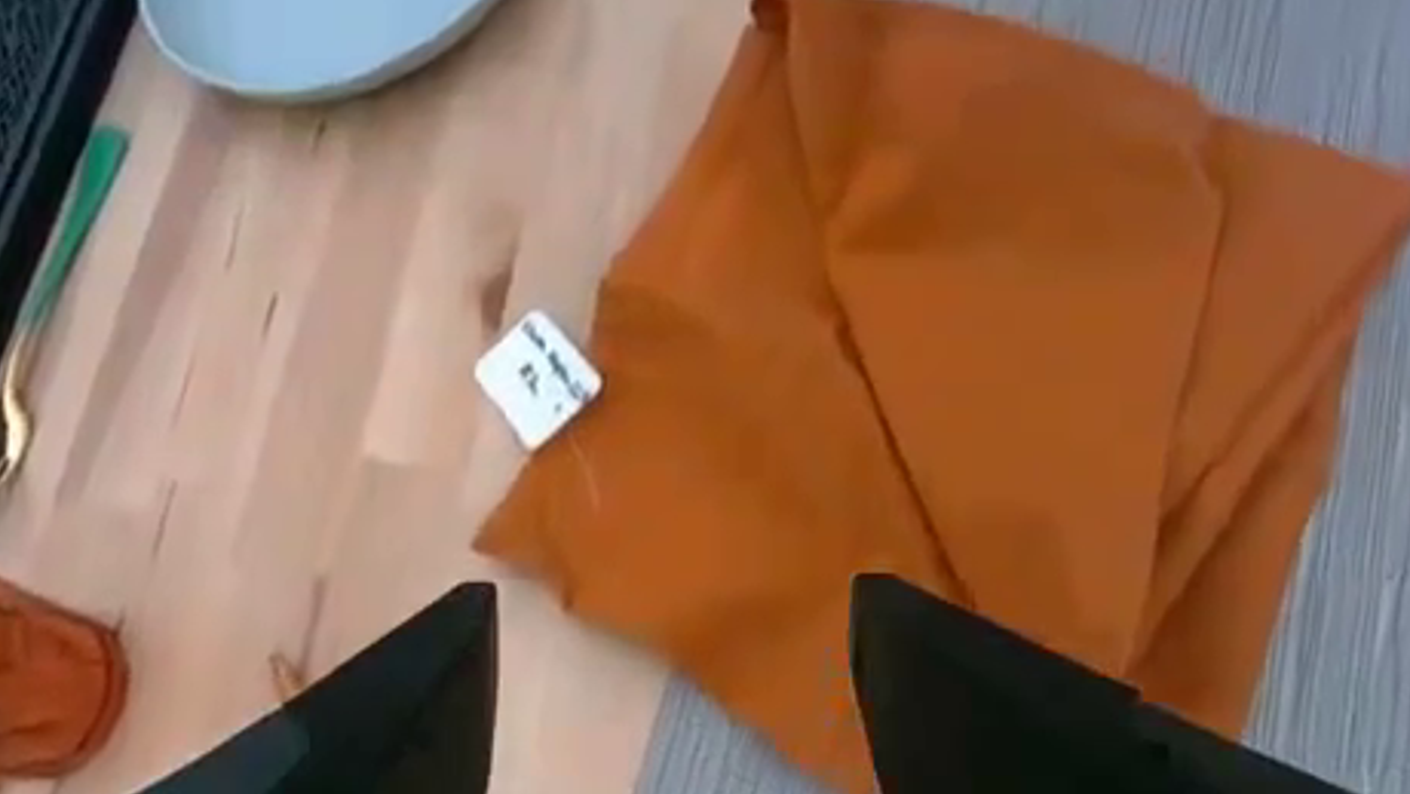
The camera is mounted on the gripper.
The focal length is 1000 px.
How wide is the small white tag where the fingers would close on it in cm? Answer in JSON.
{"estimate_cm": 3.6}
